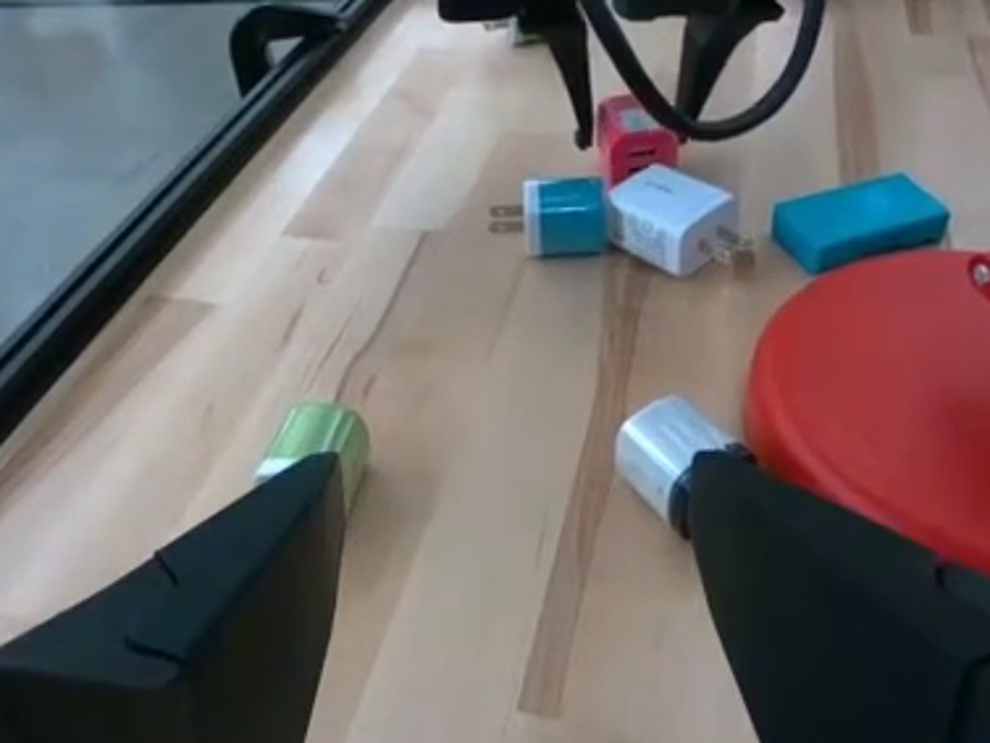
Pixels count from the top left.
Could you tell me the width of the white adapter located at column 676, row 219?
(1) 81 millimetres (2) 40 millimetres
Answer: 2
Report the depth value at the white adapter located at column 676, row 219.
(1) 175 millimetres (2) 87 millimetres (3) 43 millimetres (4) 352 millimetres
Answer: 4
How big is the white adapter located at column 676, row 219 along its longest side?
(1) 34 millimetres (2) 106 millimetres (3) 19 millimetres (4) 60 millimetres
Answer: 4
